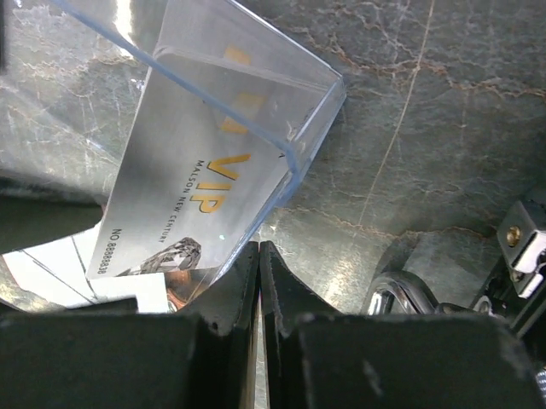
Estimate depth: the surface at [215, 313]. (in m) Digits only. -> 0.077
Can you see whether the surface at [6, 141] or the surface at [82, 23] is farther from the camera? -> surface at [6, 141]
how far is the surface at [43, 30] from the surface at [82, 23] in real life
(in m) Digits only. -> 0.021
